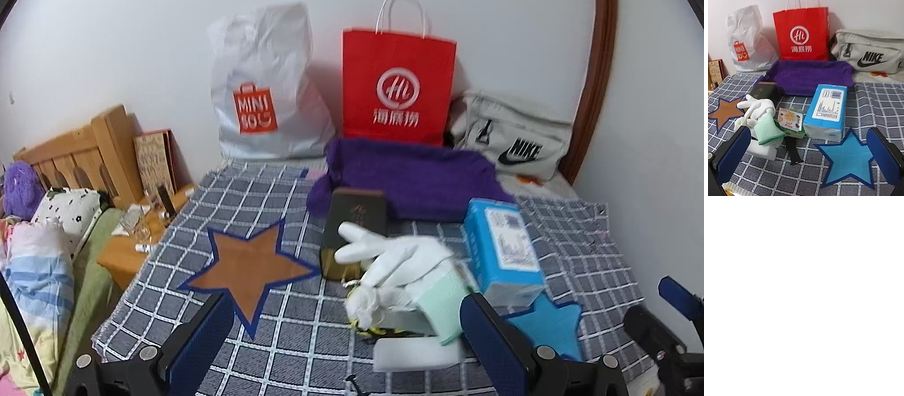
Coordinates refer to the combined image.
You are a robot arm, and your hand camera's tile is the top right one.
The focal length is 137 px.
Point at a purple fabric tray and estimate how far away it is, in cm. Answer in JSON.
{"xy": [810, 77], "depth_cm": 56.1}
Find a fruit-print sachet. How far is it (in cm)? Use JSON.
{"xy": [789, 120], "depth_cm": 32.6}
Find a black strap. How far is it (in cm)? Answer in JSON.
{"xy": [793, 150], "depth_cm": 29.8}
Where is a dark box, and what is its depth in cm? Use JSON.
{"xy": [766, 92], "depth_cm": 40.0}
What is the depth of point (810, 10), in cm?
49.3
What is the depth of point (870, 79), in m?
0.525
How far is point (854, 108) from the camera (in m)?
0.400
